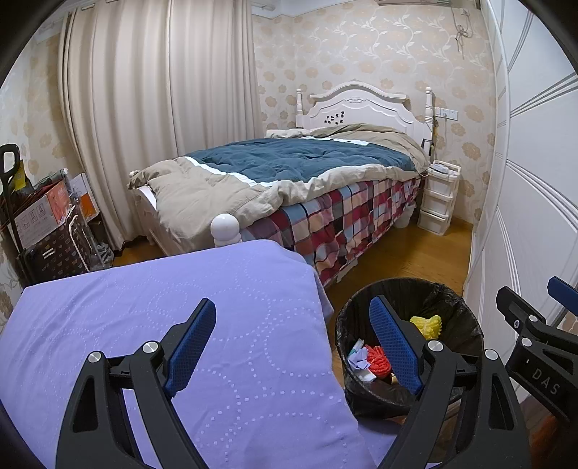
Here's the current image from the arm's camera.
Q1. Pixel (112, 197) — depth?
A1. 4.5 feet.

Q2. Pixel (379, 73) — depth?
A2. 5.1 feet.

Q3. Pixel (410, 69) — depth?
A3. 4.4 feet.

